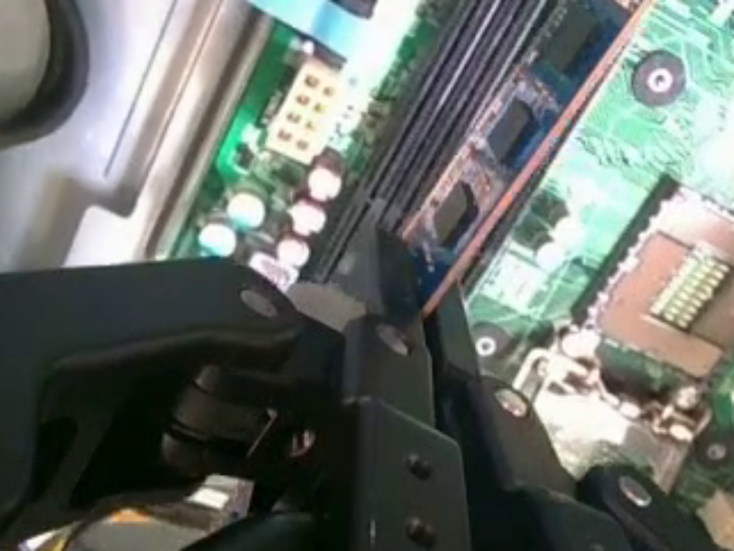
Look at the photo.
Of pixel (680, 538) and pixel (353, 129), which is a longer way from the camera? Answer in a sentence. Answer: The farther one is pixel (353, 129).
how far is it pixel (725, 341) to pixel (353, 129)
Answer in a sentence. Answer: It's about 11.1 centimeters.
Depth estimate for pixel (177, 309), please. Tell me briefly. Answer: Roughly 9.9 centimeters.
How far off is pixel (725, 341) from whoever took this picture? Tell me briefly. Answer: Roughly 22.9 centimeters.
what depth is pixel (76, 398) at
Tell me briefly. Answer: Approximately 8.7 centimeters.
Can you measure pixel (76, 398) to pixel (680, 538)? Tell me briefly. Answer: About 7.3 centimeters apart.
Out of pixel (655, 72) and pixel (378, 243), which one is the farther away? Answer in a sentence. Answer: It's pixel (655, 72).
